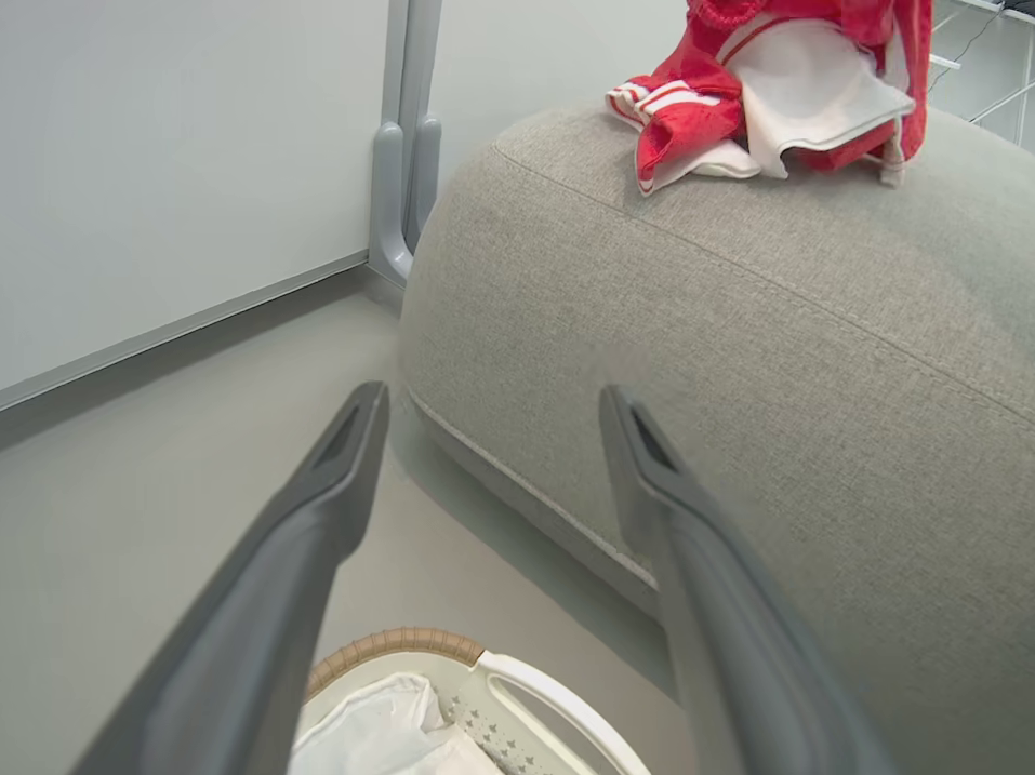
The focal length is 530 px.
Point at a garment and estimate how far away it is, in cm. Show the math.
Pixel: (687, 101)
Endpoints: (608, 96), (924, 96)
Span in the image = 924 - 608 = 316 px
True span: about 18.7 cm
Distance from the camera = focal length * true span / span in the image = 530 * 18.7 / 316 = 31.4 cm
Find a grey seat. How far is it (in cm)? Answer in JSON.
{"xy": [889, 349], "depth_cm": 25.5}
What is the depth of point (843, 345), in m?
0.261
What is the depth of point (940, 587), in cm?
25.1
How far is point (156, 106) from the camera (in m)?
0.403
